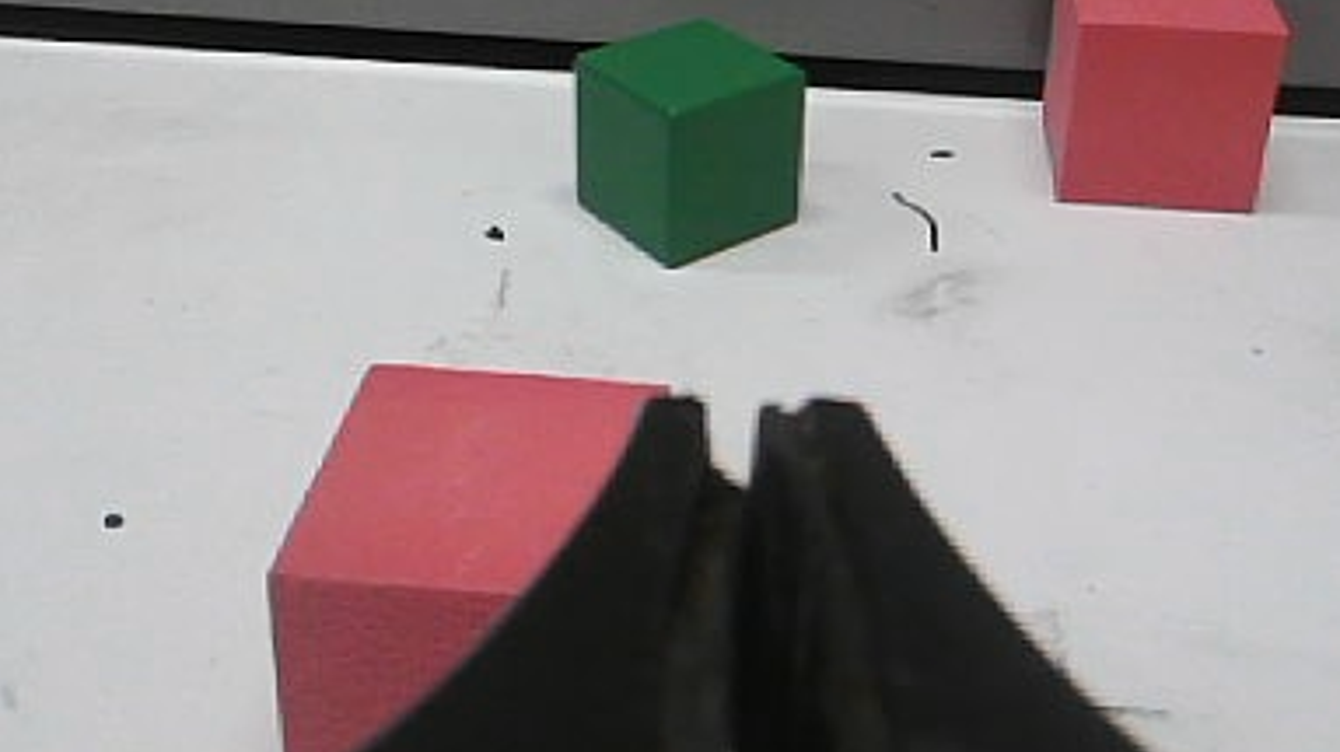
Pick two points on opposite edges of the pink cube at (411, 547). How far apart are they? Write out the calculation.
True span ≈ 7.5 cm
Endpoints: (284, 749), (520, 377)
Span in the image = √((520 - 284)² + (749 - 377)²) = 441 px
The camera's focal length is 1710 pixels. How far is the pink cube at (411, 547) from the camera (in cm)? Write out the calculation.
Distance from the camera = focal length × true span / span in the image = 1710 × 7.5 / 441 = 29.1 cm
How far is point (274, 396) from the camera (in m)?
0.42
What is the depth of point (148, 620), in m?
0.35
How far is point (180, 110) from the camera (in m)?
0.55
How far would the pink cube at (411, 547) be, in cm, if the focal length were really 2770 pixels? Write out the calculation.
Distance from the camera = focal length × true span / span in the image = 2770 × 7.5 / 441 = 47.1 cm
